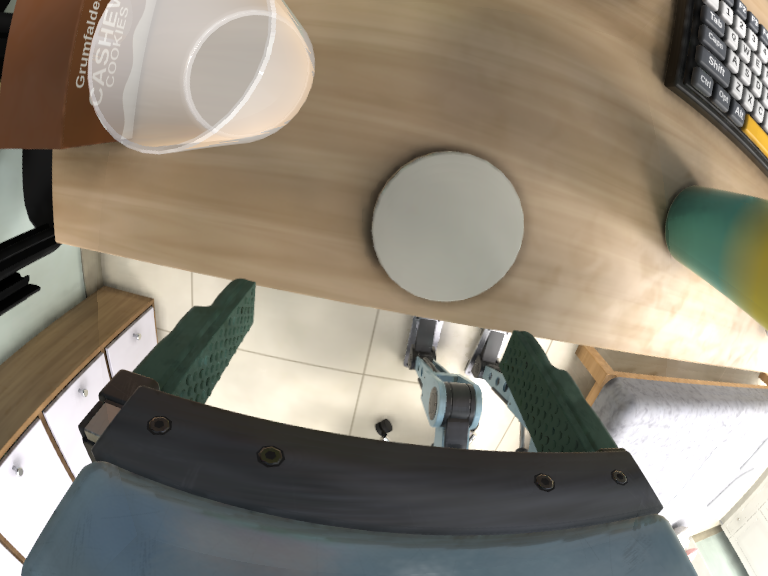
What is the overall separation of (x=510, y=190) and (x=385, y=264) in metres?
0.093

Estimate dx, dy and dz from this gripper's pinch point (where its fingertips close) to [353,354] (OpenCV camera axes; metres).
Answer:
(-0.098, 0.196, 0.998)

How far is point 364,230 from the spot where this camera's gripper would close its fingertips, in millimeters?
102

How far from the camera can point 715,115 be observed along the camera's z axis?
18.0cm

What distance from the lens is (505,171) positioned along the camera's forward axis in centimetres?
22.1

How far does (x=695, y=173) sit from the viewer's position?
0.703 feet

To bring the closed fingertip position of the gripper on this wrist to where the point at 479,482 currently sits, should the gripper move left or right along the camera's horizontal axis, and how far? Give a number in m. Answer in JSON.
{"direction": "right", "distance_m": 0.017}

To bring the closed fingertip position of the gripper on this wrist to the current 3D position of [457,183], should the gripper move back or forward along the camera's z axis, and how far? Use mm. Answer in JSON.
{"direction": "forward", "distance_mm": 62}

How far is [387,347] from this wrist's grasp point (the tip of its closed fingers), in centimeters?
100.3

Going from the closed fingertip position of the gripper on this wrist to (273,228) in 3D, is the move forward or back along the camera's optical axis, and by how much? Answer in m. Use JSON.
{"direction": "forward", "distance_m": 0.084}

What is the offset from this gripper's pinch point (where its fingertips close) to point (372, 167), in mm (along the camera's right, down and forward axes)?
(-8, -92, 69)

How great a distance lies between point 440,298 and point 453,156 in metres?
0.094

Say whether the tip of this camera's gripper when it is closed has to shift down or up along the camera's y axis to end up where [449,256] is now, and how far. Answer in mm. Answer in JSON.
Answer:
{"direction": "up", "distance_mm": 37}

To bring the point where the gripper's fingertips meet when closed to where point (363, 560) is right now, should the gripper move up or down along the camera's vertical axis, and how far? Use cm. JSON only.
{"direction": "down", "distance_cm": 2.0}

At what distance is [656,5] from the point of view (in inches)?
6.38

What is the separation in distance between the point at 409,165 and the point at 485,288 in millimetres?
96

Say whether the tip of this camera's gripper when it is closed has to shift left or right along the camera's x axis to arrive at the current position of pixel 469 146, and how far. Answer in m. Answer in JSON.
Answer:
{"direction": "right", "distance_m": 0.054}

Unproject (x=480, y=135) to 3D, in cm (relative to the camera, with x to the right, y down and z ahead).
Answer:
(6.1, -9.7, 21.2)

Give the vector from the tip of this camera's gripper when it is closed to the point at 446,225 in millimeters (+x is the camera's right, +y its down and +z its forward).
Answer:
(39, -56, 72)

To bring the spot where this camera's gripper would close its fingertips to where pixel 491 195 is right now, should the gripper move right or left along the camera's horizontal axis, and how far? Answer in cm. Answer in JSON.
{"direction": "right", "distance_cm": 6.7}
